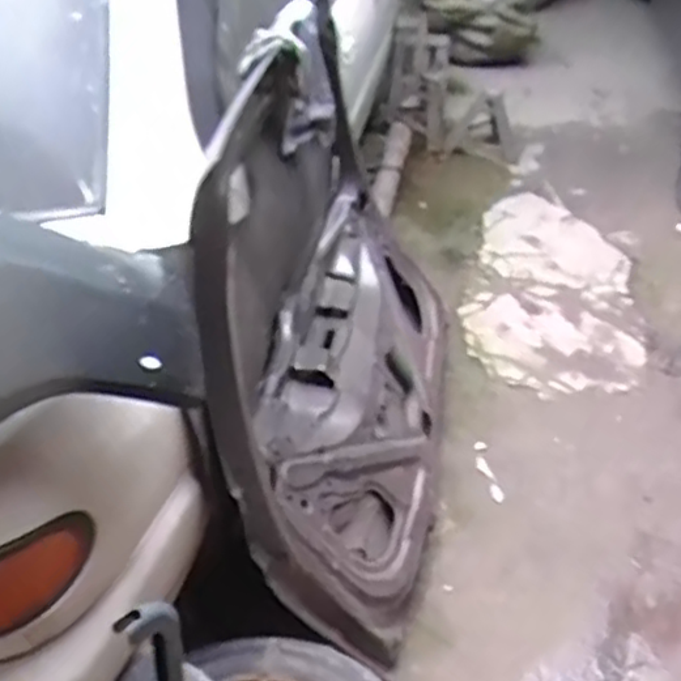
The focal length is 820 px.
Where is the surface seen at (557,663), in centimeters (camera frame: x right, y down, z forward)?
(43.1, 64.2, 161.8)

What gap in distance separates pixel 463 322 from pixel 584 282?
19.62 inches

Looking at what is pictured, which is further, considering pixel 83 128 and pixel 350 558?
pixel 350 558

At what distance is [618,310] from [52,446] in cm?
197.0

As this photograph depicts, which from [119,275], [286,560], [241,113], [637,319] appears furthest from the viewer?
[637,319]

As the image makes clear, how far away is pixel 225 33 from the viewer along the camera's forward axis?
1.661 meters

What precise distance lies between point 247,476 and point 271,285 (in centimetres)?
46.7

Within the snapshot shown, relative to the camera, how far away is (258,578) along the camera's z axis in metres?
1.458

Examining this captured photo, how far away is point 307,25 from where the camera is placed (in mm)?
1589

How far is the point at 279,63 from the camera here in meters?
1.524

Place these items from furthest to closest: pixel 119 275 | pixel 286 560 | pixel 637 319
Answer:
pixel 637 319 → pixel 286 560 → pixel 119 275

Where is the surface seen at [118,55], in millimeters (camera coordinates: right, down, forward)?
(-401, -514, 1484)

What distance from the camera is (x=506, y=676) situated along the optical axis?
161.8 centimetres

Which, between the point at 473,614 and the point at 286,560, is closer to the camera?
the point at 286,560

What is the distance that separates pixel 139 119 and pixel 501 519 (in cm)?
118.9

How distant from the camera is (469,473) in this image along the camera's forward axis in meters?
2.007

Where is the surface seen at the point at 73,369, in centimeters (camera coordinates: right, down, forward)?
(-29.0, 3.1, 89.4)

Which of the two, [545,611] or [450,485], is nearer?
[545,611]

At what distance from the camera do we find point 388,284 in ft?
7.238

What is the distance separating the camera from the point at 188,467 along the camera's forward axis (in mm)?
1298

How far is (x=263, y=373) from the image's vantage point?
1672mm

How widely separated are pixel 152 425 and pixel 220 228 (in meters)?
0.309

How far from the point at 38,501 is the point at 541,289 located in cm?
200.0
